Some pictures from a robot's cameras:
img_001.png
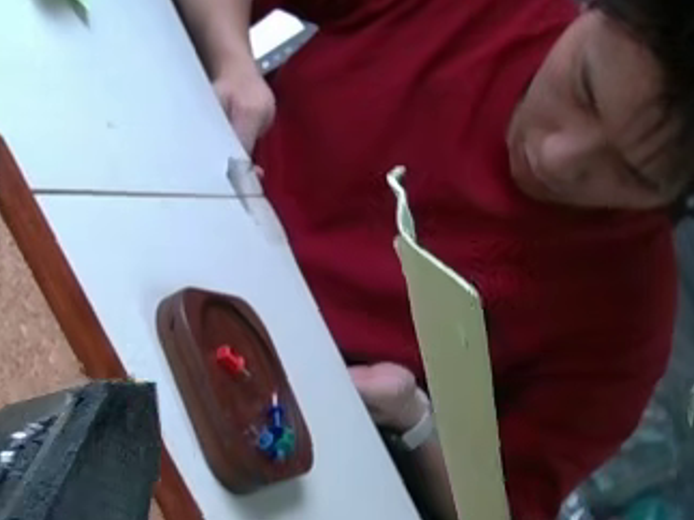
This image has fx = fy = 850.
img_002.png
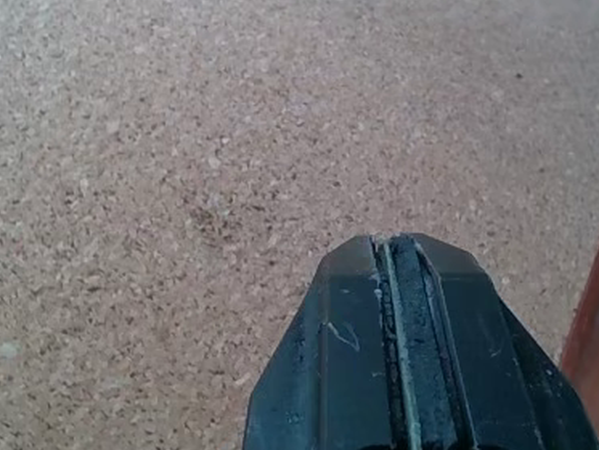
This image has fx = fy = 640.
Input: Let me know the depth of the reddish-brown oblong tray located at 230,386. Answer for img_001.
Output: roughly 373 millimeters
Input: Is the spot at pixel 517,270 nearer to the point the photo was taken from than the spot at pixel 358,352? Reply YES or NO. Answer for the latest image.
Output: NO
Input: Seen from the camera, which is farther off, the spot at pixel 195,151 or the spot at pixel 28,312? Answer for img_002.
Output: the spot at pixel 195,151
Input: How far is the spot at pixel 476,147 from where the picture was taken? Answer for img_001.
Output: roughly 786 millimeters
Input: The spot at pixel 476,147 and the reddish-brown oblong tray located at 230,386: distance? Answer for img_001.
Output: roughly 473 millimeters
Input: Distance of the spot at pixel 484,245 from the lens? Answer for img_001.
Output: roughly 792 millimeters
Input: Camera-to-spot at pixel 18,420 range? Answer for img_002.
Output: roughly 142 millimeters
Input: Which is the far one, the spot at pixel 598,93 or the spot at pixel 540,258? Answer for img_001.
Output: the spot at pixel 540,258
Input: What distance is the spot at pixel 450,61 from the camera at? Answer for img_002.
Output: roughly 262 millimeters
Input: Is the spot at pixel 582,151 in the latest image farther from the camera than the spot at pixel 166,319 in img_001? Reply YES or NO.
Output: NO
